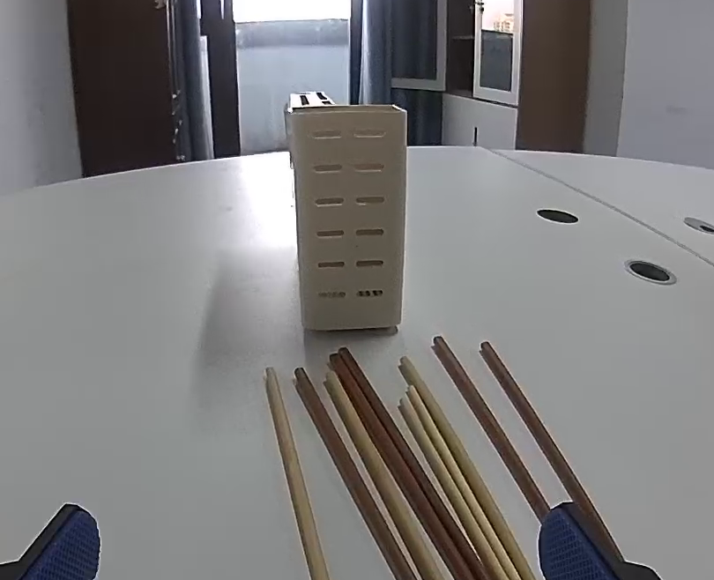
Q: For this photo, is pixel [286, 7] or pixel [414, 188] closer to the camera? Answer in a sentence.
A: Pixel [414, 188] is in front.
Q: For this photo, is pixel [109, 178] or pixel [593, 78] closer to the camera? Answer in a sentence.
A: Pixel [109, 178] is in front.
Q: For this photo, is pixel [507, 152] or pixel [85, 480] closer to the camera? Answer in a sentence.
A: Pixel [85, 480] is in front.
